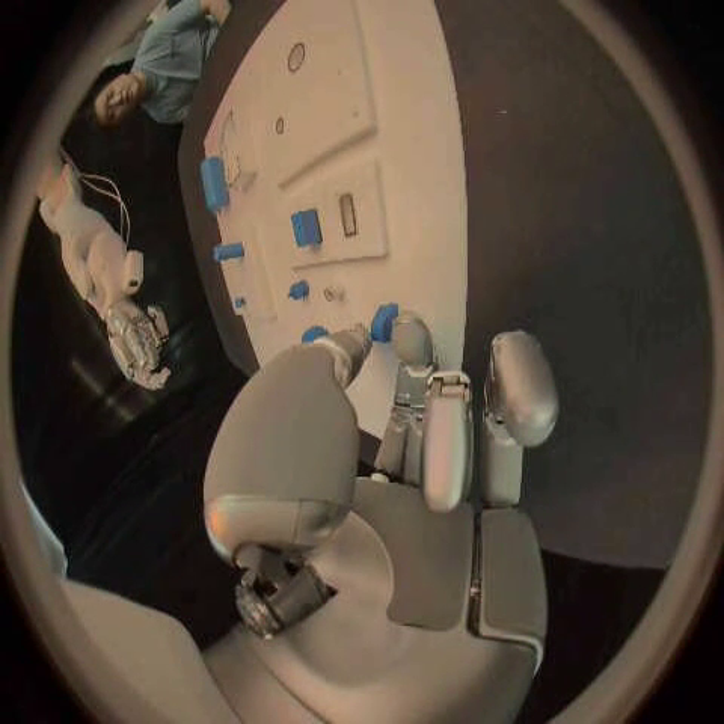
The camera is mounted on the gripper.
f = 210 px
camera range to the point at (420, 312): 13.5 centimetres
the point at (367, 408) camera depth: 21.7 centimetres
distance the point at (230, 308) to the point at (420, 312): 40.5 centimetres
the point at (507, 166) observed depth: 7.0 centimetres
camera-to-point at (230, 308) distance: 37.1 centimetres
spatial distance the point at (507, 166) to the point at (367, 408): 20.1 centimetres
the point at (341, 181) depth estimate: 11.9 centimetres
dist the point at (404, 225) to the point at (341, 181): 5.2 centimetres
